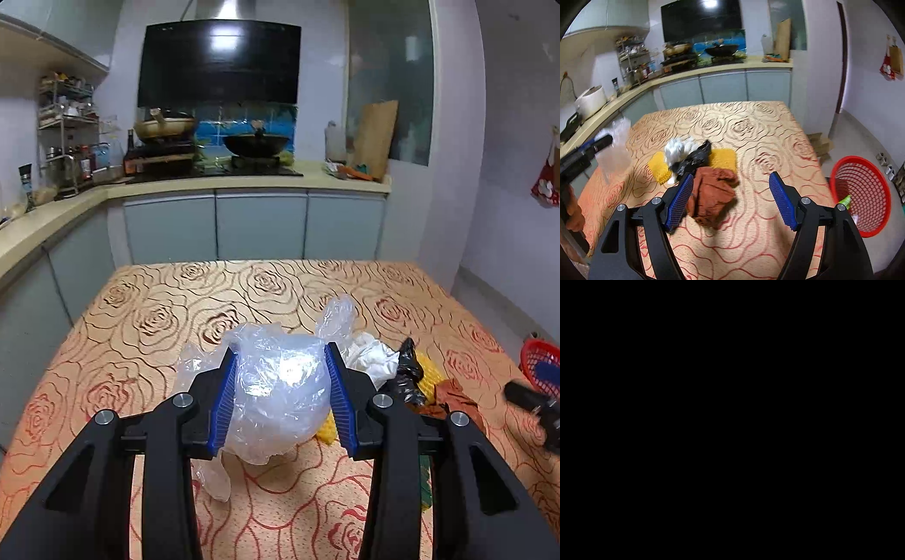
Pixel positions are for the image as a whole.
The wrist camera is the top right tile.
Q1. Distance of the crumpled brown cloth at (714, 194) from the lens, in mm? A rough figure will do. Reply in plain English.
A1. That's 162 millimetres.

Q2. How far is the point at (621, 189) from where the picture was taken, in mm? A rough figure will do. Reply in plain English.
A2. About 215 millimetres from the camera.

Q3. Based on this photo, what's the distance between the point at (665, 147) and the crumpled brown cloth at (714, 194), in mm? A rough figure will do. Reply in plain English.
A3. Around 107 millimetres, point to point.

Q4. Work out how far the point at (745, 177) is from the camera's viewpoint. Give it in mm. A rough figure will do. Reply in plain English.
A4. About 230 millimetres.

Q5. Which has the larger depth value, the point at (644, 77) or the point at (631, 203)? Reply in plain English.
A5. The point at (644, 77).

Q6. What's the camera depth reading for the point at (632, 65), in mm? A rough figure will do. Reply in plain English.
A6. 881 millimetres or so.

